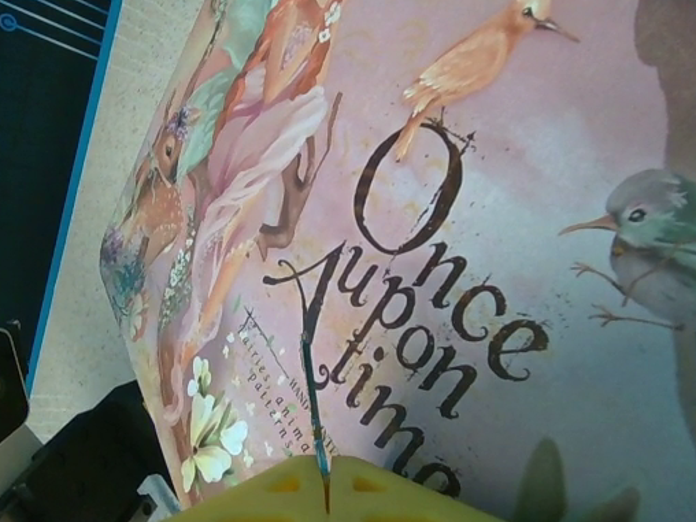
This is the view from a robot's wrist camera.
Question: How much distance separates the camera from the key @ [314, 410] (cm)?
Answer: The key @ [314, 410] sits about 11.4cm away.

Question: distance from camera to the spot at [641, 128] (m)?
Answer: That's 0.076m.

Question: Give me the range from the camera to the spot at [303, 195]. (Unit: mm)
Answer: 131mm from the camera.

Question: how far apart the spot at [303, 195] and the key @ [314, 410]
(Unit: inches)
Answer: ~2.0in

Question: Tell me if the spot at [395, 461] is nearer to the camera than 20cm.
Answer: yes

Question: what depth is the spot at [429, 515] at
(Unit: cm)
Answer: I'd estimate 7.0cm.

